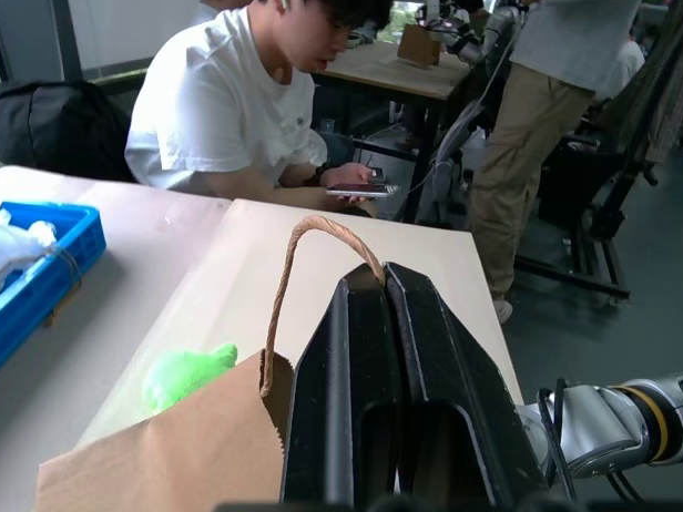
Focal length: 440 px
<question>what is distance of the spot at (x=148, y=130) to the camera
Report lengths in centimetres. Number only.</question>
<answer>81.7</answer>
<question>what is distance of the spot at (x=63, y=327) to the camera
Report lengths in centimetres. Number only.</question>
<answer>41.8</answer>
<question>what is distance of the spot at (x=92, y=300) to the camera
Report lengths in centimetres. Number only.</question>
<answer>45.4</answer>
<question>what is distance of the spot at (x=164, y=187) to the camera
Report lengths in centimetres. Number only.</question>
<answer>82.3</answer>
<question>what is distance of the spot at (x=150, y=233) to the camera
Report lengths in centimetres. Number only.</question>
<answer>57.0</answer>
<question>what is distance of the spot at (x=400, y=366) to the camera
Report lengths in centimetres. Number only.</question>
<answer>6.6</answer>
